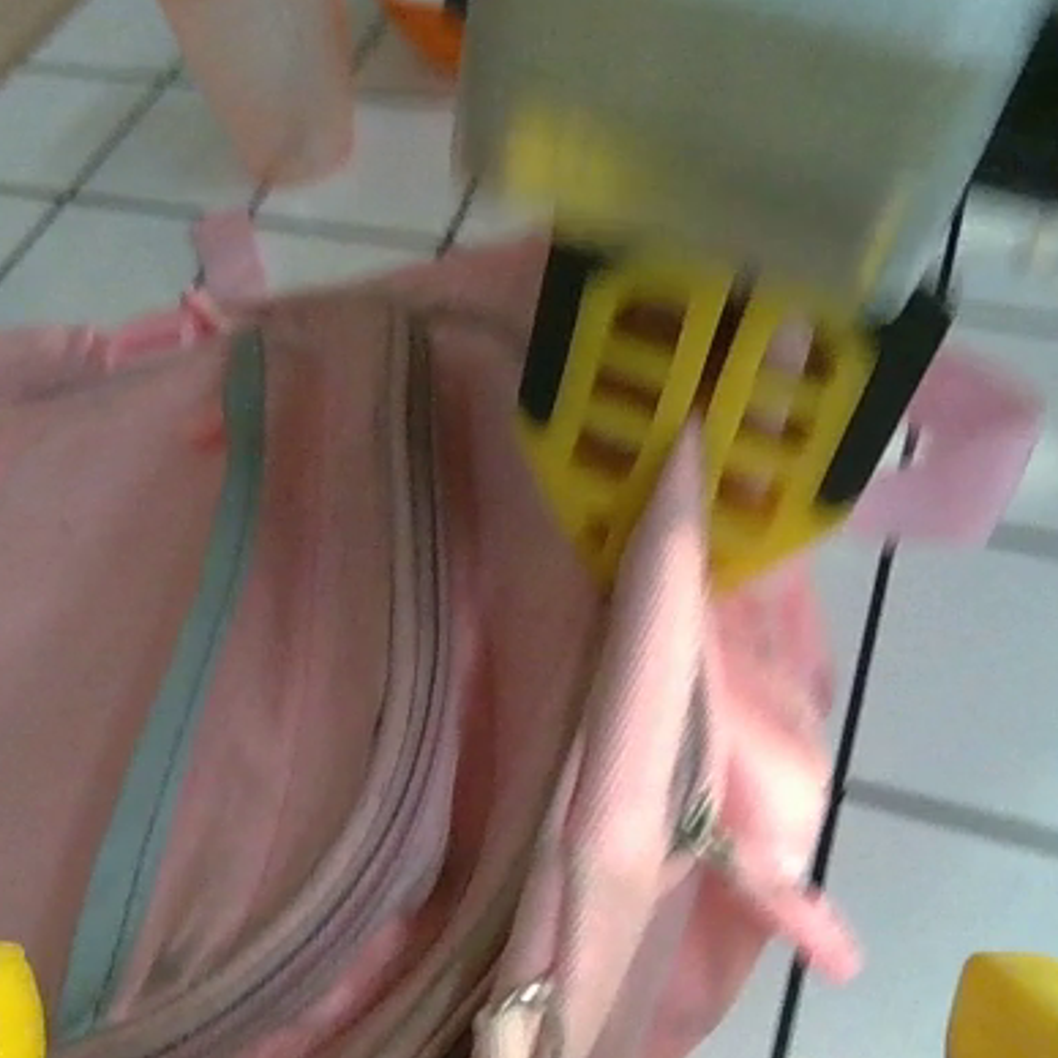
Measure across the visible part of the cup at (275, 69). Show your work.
True span ≈ 7.0 cm
Edges: (186, 69), (350, 69)
Apparent span = 350 - 186 = 164 px
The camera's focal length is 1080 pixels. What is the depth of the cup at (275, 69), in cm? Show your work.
Depth = focal length * true span / apparent span = 1080 * 7.0 / 164 = 46.1 cm
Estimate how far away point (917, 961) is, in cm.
27.6
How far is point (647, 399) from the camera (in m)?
0.165
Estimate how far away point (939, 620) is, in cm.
32.9
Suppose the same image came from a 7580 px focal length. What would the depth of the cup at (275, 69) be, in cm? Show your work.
Depth = focal length * true span / apparent span = 7580 * 7.0 / 164 = 323.5 cm
